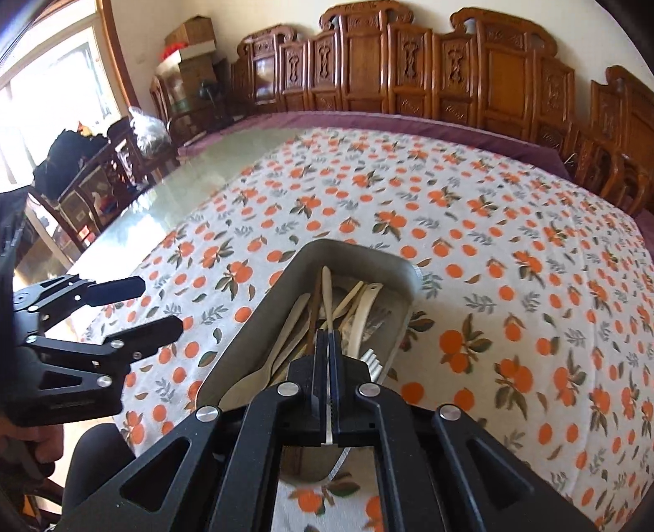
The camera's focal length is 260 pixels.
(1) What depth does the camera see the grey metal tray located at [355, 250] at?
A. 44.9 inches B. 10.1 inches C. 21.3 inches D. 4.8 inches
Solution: B. 10.1 inches
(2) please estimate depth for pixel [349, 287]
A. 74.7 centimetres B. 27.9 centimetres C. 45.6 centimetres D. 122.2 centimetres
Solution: B. 27.9 centimetres
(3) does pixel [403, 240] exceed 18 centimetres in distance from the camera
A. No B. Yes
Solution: B. Yes
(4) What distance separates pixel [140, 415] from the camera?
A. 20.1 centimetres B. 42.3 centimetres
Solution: A. 20.1 centimetres
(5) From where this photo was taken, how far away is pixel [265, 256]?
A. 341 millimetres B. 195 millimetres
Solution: A. 341 millimetres
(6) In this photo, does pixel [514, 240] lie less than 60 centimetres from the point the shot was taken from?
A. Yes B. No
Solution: A. Yes
